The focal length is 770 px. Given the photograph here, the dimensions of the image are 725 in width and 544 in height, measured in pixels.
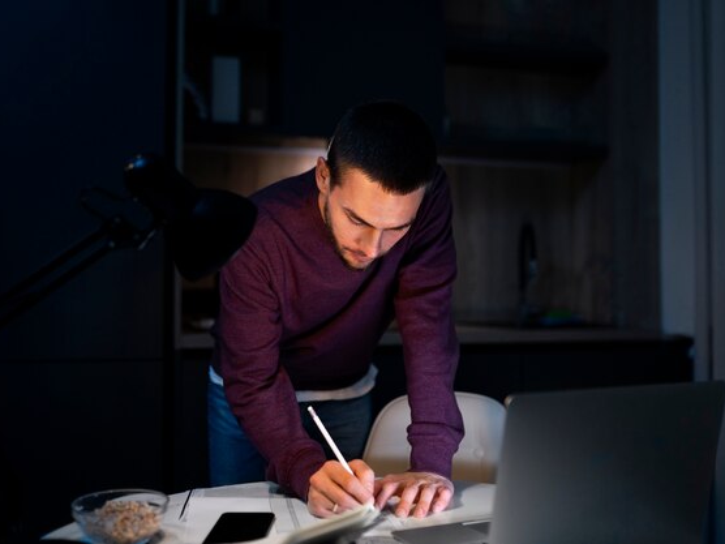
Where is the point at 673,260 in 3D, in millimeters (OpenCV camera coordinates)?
(1193, -45, 2975)

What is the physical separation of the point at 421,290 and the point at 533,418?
0.75m

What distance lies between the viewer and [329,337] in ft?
5.38

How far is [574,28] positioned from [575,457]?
9.34ft

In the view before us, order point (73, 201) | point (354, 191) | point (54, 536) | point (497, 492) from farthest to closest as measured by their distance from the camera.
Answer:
1. point (73, 201)
2. point (354, 191)
3. point (54, 536)
4. point (497, 492)

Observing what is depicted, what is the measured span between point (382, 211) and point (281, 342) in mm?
517

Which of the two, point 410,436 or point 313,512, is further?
point 410,436

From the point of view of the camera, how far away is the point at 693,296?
9.47 ft

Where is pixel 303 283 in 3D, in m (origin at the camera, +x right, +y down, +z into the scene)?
(-0.12, 0.02, 1.51)

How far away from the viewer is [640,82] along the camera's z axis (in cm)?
305

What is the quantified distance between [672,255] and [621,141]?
0.51 meters

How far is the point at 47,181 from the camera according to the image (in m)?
2.29

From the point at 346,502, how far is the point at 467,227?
7.47 feet

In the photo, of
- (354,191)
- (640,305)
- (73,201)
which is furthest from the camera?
(640,305)

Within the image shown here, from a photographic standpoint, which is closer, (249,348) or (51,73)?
(249,348)

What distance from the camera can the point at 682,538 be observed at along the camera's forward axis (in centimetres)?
100

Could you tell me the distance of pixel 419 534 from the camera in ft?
3.55

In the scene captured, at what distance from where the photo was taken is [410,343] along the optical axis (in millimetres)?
1542

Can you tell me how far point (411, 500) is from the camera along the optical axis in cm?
117

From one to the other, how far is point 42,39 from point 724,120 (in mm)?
2151

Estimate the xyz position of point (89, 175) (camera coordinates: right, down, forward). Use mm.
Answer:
(-822, -290, 2315)

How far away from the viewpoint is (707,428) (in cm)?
97
